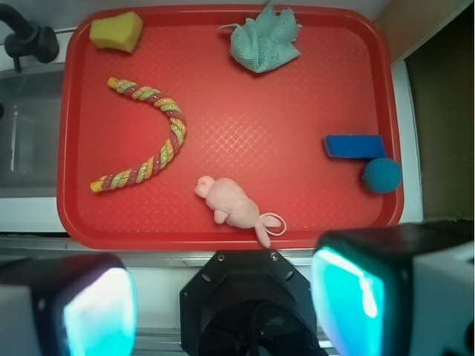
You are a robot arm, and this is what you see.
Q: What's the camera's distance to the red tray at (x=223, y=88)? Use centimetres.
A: 30.5 cm
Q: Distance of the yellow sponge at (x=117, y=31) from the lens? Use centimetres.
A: 29.0 cm
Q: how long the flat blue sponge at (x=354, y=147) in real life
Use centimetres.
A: 7.4 cm
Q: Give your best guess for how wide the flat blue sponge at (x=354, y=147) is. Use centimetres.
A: 2.9 cm
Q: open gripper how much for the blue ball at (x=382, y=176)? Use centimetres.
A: 4.4 cm
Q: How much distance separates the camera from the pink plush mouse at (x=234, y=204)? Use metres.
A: 0.267 m
